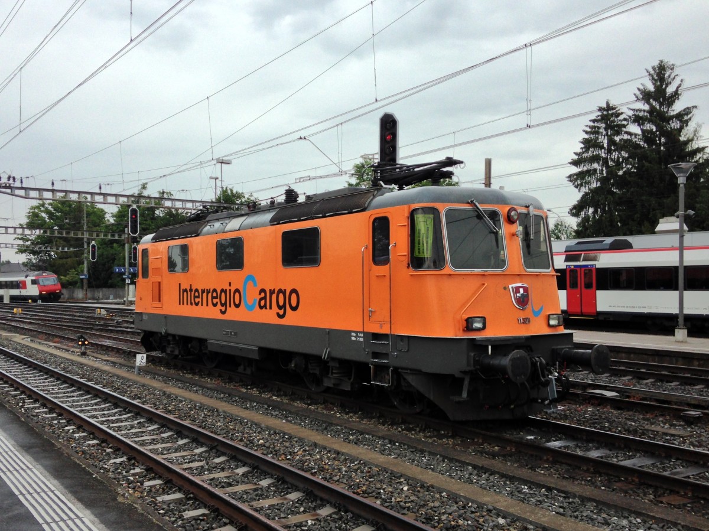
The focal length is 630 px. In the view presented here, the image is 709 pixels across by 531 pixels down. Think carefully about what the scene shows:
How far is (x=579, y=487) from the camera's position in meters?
6.33

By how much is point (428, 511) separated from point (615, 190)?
144 feet

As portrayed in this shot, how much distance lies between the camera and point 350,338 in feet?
30.9

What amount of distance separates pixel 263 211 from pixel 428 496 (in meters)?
7.42

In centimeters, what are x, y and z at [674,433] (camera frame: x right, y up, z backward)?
(427, -224, -841)

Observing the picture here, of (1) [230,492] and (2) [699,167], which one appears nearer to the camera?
(1) [230,492]

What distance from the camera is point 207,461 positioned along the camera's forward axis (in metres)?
7.39

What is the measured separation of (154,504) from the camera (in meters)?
6.08

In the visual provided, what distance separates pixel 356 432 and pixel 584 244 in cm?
1979

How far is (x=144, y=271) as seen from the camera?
55.3 ft

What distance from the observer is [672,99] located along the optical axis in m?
44.2

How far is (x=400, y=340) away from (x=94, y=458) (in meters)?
4.12

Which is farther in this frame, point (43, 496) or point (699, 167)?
point (699, 167)

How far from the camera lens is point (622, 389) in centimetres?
1098

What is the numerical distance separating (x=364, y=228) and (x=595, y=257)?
18220mm

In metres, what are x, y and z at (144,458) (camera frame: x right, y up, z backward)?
(-2.46, -2.26, -7.38)

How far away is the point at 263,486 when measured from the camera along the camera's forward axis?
6.46 m

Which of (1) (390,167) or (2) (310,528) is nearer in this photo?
(2) (310,528)

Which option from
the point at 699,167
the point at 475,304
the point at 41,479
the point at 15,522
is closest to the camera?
the point at 15,522

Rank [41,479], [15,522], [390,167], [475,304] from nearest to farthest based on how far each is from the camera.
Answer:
1. [15,522]
2. [41,479]
3. [475,304]
4. [390,167]

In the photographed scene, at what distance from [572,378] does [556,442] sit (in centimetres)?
556

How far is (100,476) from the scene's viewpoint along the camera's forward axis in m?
6.84

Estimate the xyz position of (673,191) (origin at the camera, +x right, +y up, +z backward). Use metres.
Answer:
(21.58, 5.00, -42.66)
